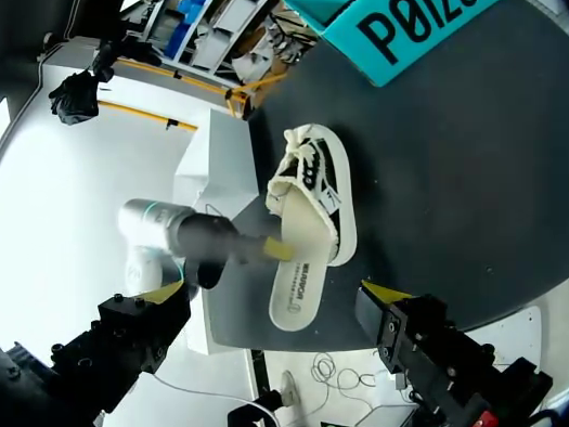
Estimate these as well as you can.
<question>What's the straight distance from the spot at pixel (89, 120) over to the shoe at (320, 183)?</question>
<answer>211.2 cm</answer>
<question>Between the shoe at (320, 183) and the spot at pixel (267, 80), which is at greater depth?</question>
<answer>the spot at pixel (267, 80)</answer>
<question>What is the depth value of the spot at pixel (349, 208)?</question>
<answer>34.7 cm</answer>
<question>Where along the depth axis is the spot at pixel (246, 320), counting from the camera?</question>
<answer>54.5 cm</answer>
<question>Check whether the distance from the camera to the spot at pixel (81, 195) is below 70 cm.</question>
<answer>no</answer>
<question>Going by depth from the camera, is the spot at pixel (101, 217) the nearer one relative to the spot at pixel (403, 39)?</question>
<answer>no</answer>
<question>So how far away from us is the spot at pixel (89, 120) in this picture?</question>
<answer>130.5 cm</answer>
